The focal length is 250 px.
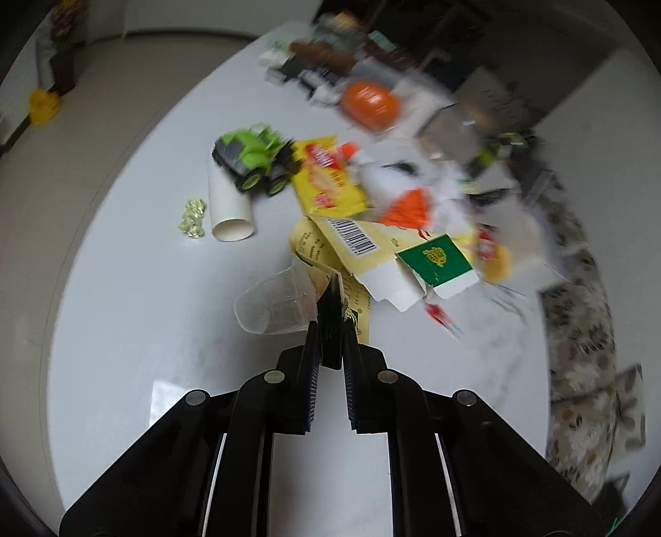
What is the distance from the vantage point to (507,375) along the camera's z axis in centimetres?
29.5

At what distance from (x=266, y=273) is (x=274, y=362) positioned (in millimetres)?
77

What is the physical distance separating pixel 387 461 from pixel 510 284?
37.0 cm

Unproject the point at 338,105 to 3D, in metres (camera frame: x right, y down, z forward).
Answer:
(0.012, -0.289, 0.384)

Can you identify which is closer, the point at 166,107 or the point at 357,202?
the point at 357,202

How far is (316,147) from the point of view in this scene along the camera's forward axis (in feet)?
0.92

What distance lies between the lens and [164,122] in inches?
9.20

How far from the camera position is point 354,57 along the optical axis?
1.268ft

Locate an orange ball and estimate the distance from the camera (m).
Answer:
[369, 104], 0.352 m

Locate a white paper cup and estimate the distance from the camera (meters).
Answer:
(229,206), 0.200 meters

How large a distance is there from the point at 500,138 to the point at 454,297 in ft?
1.27

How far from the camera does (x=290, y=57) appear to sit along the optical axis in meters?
0.38

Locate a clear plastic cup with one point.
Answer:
[274,305]

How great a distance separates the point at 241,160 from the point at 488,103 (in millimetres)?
3697

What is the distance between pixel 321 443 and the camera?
175mm

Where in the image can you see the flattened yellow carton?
(334, 241)

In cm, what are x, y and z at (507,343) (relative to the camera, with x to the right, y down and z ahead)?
(27.7, 11.9, 32.0)

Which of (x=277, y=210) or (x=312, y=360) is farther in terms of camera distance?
(x=277, y=210)

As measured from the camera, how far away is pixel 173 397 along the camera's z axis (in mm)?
146

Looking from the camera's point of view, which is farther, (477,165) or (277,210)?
(477,165)

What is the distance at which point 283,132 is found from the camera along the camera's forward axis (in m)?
0.30

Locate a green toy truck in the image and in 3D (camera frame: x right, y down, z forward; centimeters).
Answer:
(256, 163), at (-6.2, -8.5, 18.6)
